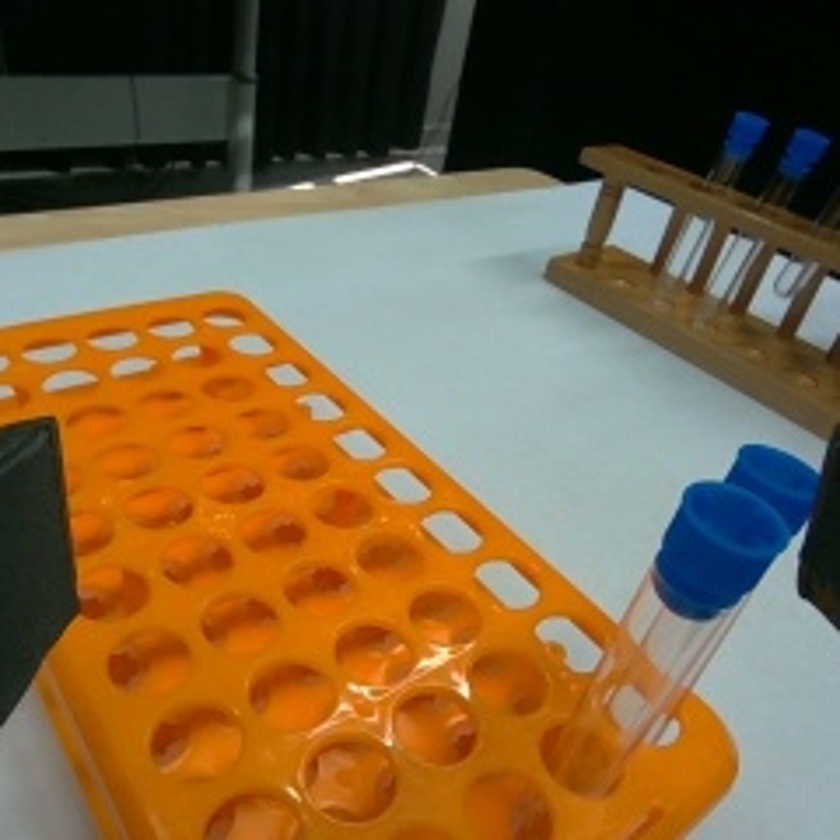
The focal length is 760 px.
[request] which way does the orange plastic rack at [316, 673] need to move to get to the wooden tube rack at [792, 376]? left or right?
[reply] Right
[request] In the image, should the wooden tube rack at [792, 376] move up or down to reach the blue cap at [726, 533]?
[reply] Down
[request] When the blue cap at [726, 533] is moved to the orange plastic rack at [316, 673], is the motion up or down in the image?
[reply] Down
